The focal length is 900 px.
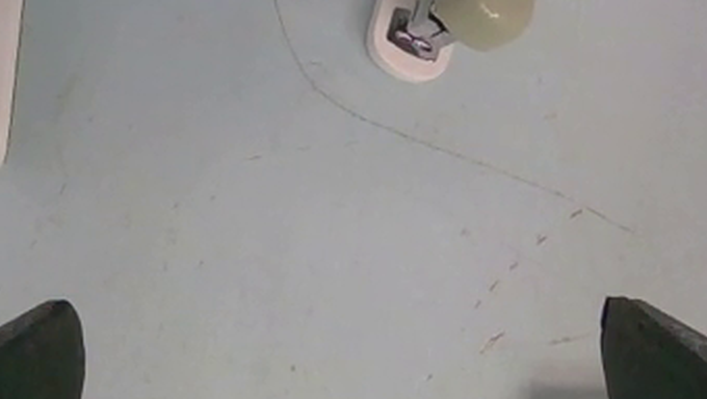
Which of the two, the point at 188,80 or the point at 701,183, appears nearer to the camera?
the point at 188,80

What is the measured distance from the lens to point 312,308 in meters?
0.286

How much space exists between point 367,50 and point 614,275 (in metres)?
0.128

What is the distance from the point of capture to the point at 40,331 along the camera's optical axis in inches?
5.02

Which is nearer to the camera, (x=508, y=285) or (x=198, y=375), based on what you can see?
(x=198, y=375)

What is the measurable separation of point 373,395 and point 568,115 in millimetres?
130

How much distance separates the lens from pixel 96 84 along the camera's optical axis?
264 millimetres

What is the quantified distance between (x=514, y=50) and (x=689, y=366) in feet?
0.760

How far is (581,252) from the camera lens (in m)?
0.334

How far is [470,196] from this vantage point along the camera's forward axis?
31.5 cm

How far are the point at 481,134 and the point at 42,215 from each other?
15.2 centimetres

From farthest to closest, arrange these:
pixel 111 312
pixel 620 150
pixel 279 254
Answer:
pixel 620 150, pixel 279 254, pixel 111 312

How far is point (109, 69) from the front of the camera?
0.266 meters

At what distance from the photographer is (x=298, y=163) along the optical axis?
0.289 metres

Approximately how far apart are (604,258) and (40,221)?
0.666 ft

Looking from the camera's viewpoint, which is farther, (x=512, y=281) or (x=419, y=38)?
(x=512, y=281)

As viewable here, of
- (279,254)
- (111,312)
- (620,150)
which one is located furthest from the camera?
(620,150)

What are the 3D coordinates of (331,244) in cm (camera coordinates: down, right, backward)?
(1.5, -0.7, -29.1)

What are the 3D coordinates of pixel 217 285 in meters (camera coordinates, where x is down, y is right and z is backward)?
(0.026, -0.042, -0.273)

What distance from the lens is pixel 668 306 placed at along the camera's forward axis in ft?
1.146

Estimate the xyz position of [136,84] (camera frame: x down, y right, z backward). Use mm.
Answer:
(-35, -65, -269)

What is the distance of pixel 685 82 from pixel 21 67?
0.256 meters

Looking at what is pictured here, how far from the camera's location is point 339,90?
29.8 centimetres
